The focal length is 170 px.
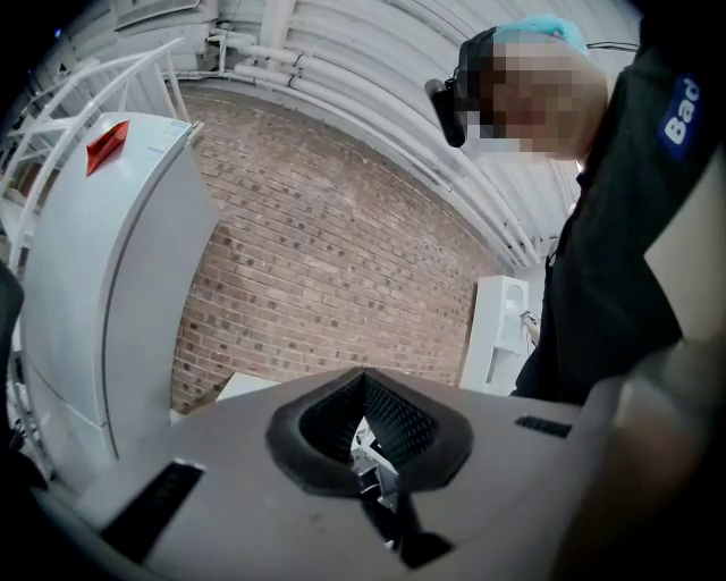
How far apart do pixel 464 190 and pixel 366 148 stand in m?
0.963

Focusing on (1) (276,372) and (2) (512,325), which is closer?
(1) (276,372)

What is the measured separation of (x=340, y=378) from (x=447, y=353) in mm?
1604

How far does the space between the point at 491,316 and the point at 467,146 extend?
162.8cm

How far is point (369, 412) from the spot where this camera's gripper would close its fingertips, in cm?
3.2

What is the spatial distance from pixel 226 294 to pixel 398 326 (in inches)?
42.24

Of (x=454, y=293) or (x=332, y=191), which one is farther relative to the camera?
(x=454, y=293)

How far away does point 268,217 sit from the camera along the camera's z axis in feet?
2.792

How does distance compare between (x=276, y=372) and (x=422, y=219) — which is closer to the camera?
(x=276, y=372)

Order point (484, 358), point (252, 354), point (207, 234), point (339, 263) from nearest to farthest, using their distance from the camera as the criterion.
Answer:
point (207, 234), point (252, 354), point (339, 263), point (484, 358)

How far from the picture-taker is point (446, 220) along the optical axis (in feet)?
4.908

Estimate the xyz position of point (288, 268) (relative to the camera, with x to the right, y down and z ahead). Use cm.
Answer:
(-40.8, -10.4, 88.7)

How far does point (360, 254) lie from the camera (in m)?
1.081

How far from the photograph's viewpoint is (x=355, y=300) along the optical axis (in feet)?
3.438

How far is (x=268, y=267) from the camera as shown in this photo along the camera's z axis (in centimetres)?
84.2

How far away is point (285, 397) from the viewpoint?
0.068 meters

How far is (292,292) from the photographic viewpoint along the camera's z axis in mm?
888

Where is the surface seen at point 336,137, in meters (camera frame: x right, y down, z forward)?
(-0.209, -1.154, 1.061)

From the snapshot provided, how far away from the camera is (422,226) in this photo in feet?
4.421

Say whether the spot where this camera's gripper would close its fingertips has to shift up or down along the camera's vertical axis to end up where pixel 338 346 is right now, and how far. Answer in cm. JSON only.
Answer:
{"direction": "down", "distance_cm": 30.0}

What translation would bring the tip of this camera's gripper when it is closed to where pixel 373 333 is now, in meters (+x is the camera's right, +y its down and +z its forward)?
(0.059, 0.244, 0.977)

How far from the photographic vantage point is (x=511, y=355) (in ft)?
4.850

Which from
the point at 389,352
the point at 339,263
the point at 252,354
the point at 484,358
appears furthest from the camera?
the point at 484,358

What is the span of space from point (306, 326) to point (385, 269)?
624mm

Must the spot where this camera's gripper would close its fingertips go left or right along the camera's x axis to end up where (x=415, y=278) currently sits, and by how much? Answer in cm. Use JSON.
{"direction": "right", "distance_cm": 39.0}

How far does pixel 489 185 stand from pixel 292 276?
1806mm

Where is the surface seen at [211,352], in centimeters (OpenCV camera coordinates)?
(-78.2, 33.5, 67.8)
